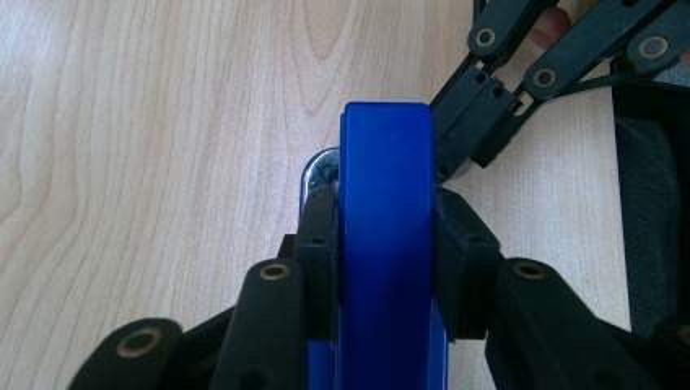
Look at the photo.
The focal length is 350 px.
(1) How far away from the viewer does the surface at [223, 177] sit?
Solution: around 14.9 cm
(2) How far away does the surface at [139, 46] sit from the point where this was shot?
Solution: around 16.3 cm
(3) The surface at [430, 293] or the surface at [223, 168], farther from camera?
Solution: the surface at [223, 168]
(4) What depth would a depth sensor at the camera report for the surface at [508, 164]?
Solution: around 15.0 cm
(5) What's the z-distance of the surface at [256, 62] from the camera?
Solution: around 16.2 cm
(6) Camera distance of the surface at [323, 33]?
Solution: around 16.5 cm
